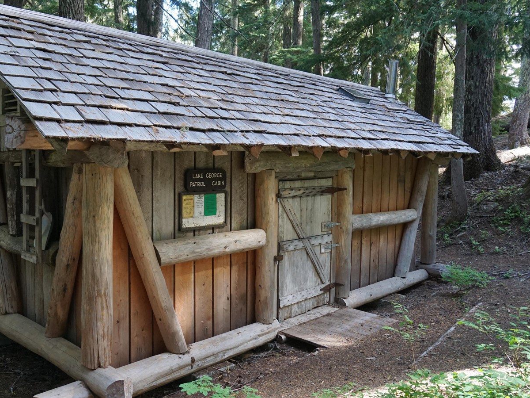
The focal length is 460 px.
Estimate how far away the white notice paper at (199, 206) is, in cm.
503.9
